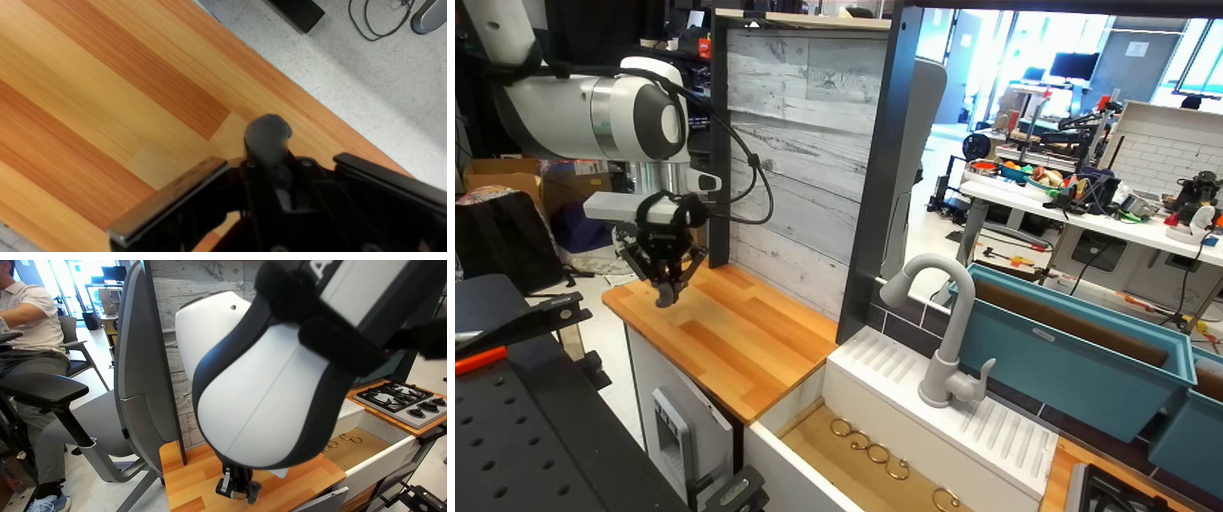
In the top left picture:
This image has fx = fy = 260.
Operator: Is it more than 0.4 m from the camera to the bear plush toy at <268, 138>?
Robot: No
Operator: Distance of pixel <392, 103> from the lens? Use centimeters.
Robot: 83.8
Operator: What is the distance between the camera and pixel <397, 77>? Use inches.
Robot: 32.4
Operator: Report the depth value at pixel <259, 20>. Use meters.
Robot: 0.803
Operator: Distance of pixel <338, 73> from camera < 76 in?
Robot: Yes
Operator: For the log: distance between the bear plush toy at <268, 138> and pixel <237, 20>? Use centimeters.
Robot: 73.0
